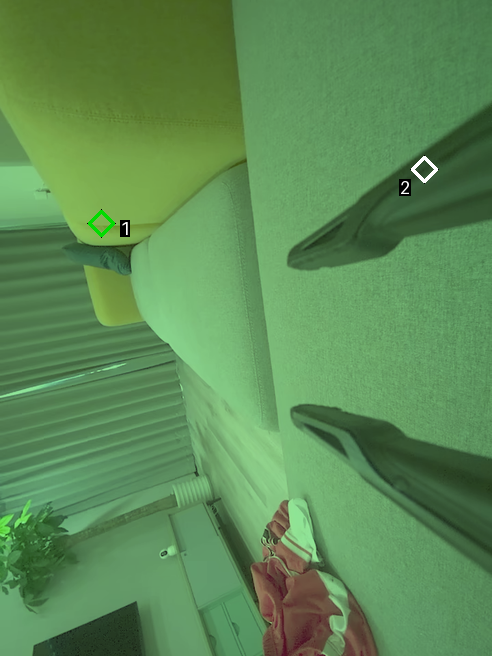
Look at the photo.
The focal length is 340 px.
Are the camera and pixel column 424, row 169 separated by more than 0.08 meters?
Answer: No.
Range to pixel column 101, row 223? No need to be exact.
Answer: 1.4 meters.
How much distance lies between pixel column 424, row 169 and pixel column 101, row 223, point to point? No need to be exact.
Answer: 1.6 meters.
